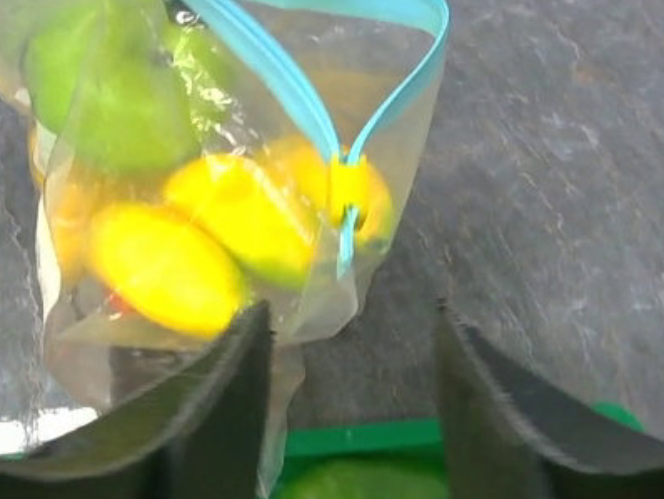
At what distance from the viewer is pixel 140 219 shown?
0.709ft

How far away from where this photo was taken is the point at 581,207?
438 millimetres

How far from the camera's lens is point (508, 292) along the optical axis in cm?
40.8

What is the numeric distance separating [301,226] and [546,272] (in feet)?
0.85

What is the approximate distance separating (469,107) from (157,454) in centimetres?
43.7

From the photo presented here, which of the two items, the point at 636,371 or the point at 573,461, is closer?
the point at 573,461

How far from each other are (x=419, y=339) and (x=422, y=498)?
0.364ft

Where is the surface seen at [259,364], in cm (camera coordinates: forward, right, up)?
(13.4, -1.5, -2.3)

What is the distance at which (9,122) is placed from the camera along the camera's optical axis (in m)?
0.46

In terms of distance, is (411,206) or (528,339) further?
(411,206)

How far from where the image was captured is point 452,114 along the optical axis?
0.47 metres

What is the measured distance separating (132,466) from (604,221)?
0.42 meters

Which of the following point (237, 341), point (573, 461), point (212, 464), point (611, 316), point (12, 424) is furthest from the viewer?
point (611, 316)

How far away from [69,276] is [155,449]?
0.16m

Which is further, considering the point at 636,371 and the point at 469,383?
the point at 636,371

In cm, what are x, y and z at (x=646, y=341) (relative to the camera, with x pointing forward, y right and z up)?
(39.5, 19.4, -5.7)

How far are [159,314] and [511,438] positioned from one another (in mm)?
146

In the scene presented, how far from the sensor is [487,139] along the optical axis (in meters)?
0.46

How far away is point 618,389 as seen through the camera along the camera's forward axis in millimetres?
381

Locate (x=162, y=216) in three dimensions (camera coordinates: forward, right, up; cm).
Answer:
(21.5, -5.5, 1.1)

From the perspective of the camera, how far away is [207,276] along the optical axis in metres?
0.20

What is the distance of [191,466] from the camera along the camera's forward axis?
3.25 inches

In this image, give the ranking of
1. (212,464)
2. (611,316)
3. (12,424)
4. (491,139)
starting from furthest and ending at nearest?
1. (491,139)
2. (611,316)
3. (12,424)
4. (212,464)
